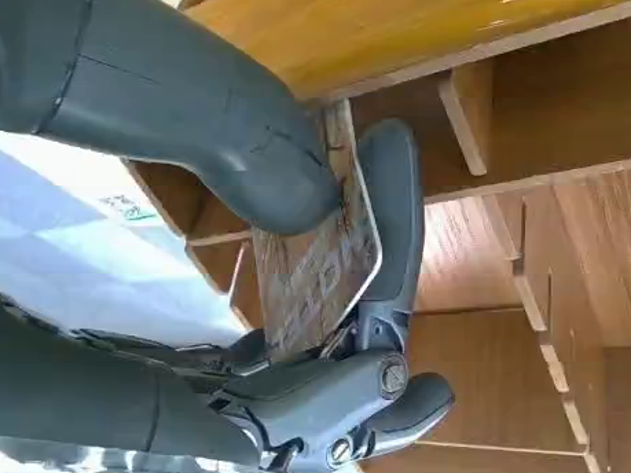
depth gap the spot at pixel (226, 326) vs the spot at pixel (495, 264) ... 3327 mm
estimated 3D distance, the spot at pixel (226, 326) to the spot at pixel (73, 164) ... 3352 mm
line length the spot at pixel (586, 426) to the spot at pixel (448, 156) ... 100 mm
